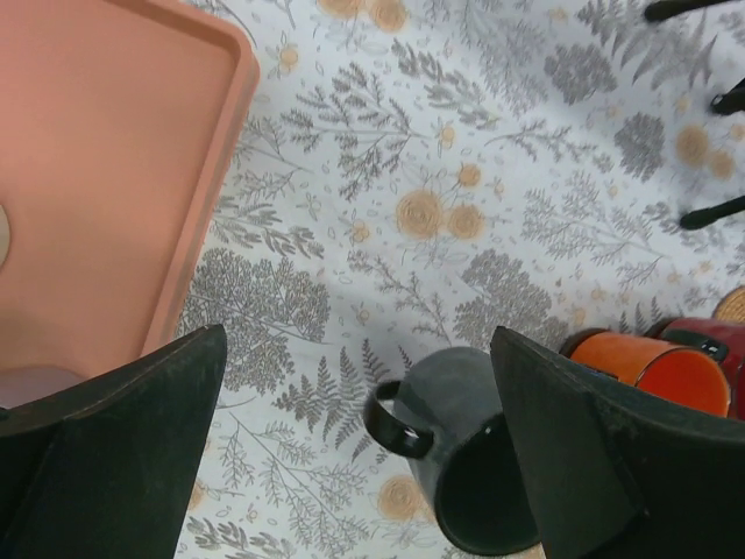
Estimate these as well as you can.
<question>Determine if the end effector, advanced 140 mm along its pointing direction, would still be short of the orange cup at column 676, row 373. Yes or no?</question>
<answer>no</answer>
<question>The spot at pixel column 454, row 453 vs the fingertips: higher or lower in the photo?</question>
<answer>In the photo, the spot at pixel column 454, row 453 appears lower than the fingertips.</answer>
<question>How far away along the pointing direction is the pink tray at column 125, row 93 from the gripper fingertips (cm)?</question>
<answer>About 20.9 cm, forward only.</answer>
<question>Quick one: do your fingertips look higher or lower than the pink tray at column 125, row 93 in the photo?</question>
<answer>The fingertips are lower in the photo.</answer>
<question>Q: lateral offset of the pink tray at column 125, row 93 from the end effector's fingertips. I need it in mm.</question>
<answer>Approximately 160 mm to the left.</answer>
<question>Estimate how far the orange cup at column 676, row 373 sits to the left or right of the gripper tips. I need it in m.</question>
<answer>Looks like 0.255 m to the right.</answer>
